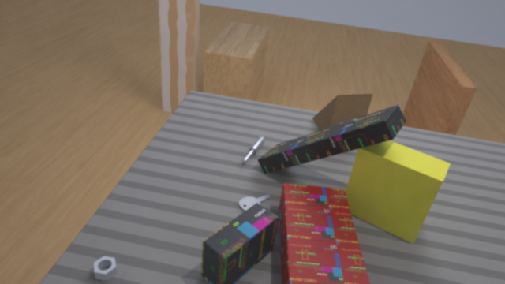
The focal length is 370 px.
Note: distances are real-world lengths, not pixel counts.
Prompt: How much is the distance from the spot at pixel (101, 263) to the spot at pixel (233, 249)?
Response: 0.134 metres

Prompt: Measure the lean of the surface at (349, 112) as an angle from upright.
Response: 0°

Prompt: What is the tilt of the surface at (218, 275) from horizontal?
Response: 90°

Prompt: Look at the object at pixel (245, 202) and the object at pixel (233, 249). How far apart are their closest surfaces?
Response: 0.036 metres

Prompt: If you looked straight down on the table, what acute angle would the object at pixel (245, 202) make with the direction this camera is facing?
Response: 51°

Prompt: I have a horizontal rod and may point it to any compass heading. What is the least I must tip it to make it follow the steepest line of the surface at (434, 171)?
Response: 0°

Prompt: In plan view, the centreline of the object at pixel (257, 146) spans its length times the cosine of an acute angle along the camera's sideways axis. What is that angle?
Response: 67°

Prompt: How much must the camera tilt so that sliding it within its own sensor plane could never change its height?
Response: 57°

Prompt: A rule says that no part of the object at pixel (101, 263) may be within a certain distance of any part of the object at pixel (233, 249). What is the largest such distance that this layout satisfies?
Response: 0.082 metres

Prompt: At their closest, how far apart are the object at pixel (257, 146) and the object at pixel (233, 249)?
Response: 0.131 metres

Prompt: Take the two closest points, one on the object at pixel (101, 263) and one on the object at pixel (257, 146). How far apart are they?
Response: 0.221 metres

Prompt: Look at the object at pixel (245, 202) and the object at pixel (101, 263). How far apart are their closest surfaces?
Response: 0.154 metres

